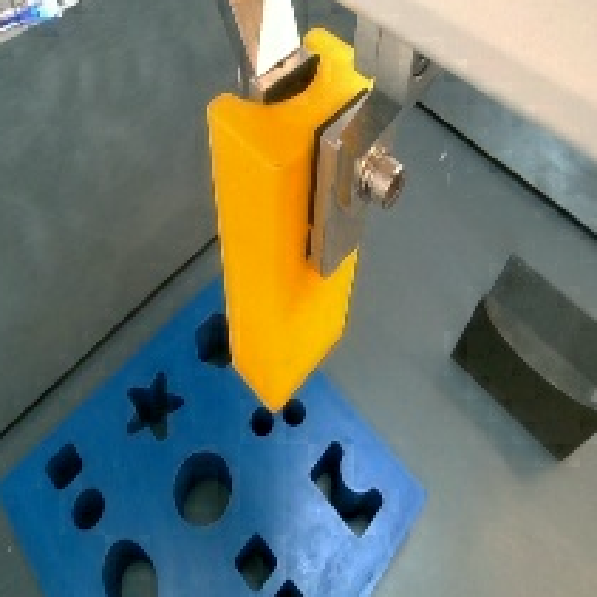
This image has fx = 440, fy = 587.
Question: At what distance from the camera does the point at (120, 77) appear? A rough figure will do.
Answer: From where the picture was taken, the point at (120, 77) is about 41 cm away.

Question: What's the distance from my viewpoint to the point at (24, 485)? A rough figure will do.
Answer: From where the picture was taken, the point at (24, 485) is about 31 cm away.

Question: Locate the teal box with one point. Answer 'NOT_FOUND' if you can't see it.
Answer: NOT_FOUND

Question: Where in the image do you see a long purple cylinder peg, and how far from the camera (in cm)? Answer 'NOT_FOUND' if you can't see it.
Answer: NOT_FOUND

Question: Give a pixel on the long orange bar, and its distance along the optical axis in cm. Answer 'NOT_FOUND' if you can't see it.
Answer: (287, 244), 13 cm

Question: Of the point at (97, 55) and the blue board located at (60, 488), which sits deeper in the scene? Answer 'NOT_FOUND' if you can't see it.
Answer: Of the point at (97, 55) and the blue board located at (60, 488), the one with the larger depth is the point at (97, 55).

